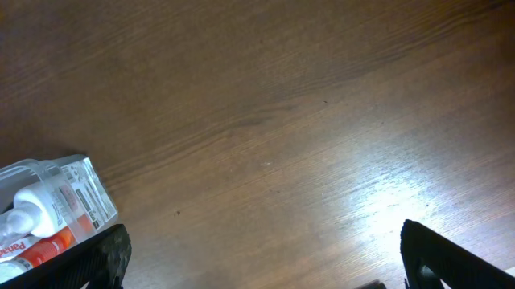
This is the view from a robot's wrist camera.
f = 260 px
gripper lateral delta to the white cap located at (22, 217) (mm; count right as positive):
-245
end effector approach distance the white cap located at (22, 217) (mm):
141
